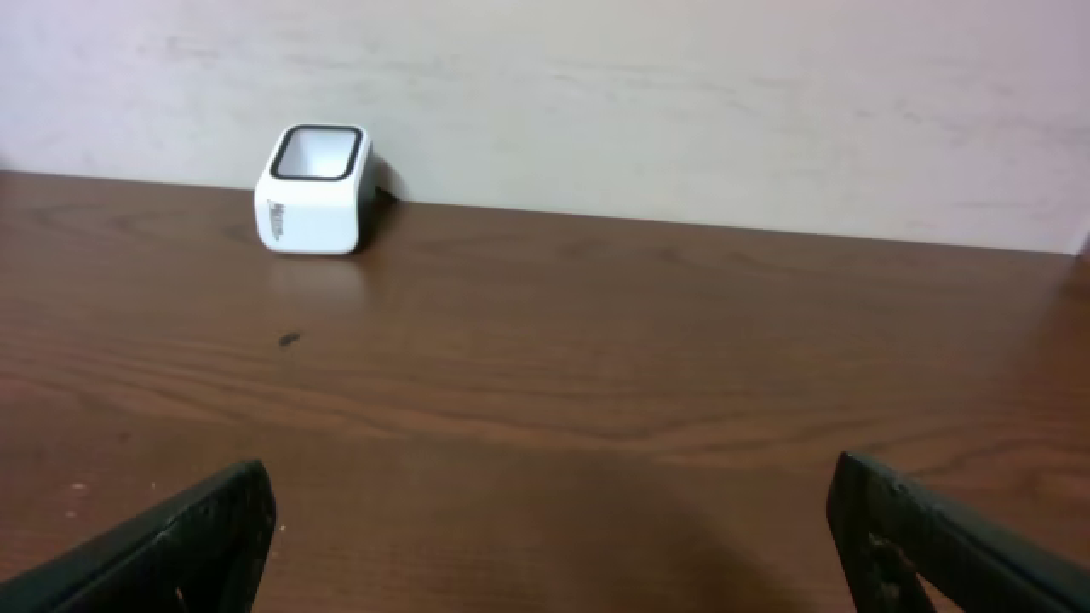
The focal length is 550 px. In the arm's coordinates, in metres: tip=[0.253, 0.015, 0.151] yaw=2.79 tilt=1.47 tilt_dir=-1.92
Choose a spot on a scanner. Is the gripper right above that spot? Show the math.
Scanner: at (314, 188)
Spot straight below the gripper: below the image
Error right in the image: about -0.194 m
Error up in the image: about 0.387 m
Image right, in the arm's axes = (cos(yaw), sin(yaw)) = (cos(2.79), sin(2.79)) = (-0.939, 0.344)
Image up, in the arm's axes = (-sin(yaw), cos(yaw)) = (-0.344, -0.939)
Move = error right * image right + error up * image up = -0.194 * (-0.939, 0.344) + 0.387 * (-0.344, -0.939) = (0.049, -0.430) m
Target = tip + move = (0.253, 0.015) + (0.049, -0.430) = (0.302, -0.415) m
Distance to move = sqrt(0.049^2 + (-0.430)^2) = 0.433 m
Lined up (within 0.02 m)? 0.433 >= 0.02, so no
